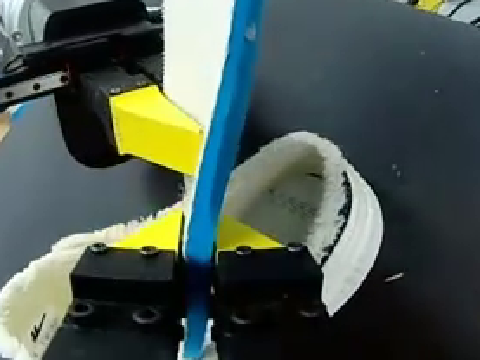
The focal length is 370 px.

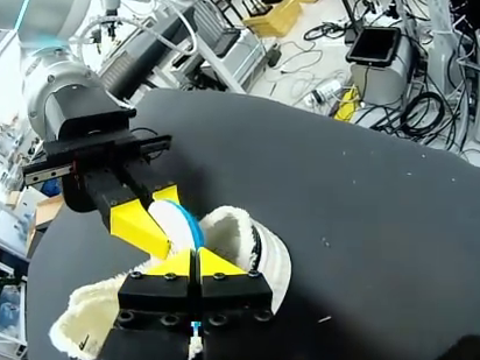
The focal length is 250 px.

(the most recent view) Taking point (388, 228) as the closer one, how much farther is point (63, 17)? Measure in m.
0.030 m.
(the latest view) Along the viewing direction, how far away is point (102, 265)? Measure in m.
0.299 m.
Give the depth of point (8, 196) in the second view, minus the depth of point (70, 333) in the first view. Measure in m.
2.892 m.
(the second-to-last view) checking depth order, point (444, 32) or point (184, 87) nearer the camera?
Point (184, 87).
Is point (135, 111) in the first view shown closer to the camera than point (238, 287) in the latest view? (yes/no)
No.
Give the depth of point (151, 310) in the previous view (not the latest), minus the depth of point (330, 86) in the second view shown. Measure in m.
-1.198 m.
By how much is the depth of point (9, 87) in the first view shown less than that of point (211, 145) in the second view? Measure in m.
0.150 m.
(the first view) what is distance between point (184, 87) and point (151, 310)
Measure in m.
0.072 m.
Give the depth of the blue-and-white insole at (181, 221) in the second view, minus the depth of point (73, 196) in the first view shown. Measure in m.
-0.230 m.
